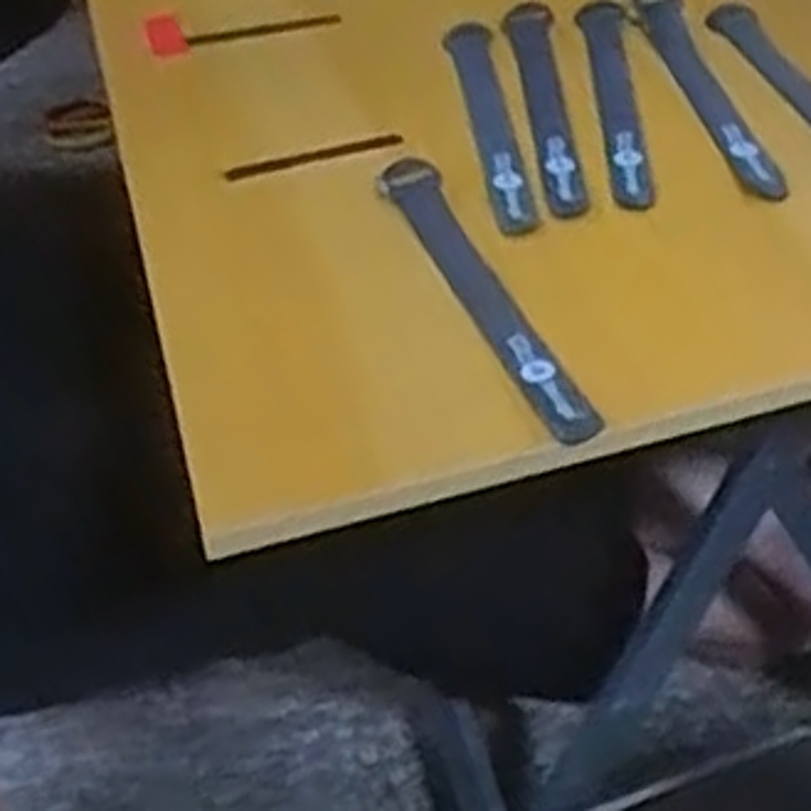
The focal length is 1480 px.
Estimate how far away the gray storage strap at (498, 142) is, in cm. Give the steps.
Edge pixels: (463, 23), (520, 236)
Actual size ≈ 10.9 cm
Size in pixels = √((520 - 463)² + (236 - 23)²) = 220 px
Distance = focal length · actual size / size in pixels = 1480 · 10.9 / 220 = 73.3 cm
